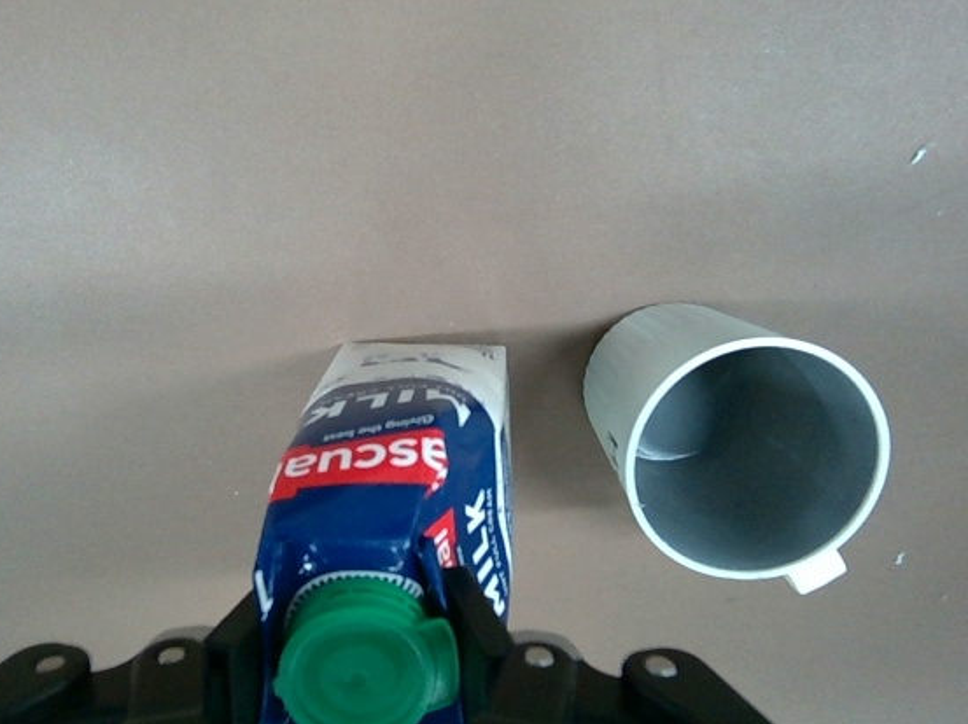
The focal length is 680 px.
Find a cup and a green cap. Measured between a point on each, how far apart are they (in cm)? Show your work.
Cup: pixel (744, 438), depth ≈ 29.2 cm
Green cap: pixel (366, 665), depth ≈ 12.5 cm
Offset in the image plane ≈ 15.4 cm
Depth offset = 29.2 - 12.5 = 16.7 cm
Distance = sqrt(offset in the image plane^2 + depth offset^2) = sqrt(15.4^2 + 16.7^2) = 22.7 cm
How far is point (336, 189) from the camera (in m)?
0.30
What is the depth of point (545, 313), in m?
0.30
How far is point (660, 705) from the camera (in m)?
0.10
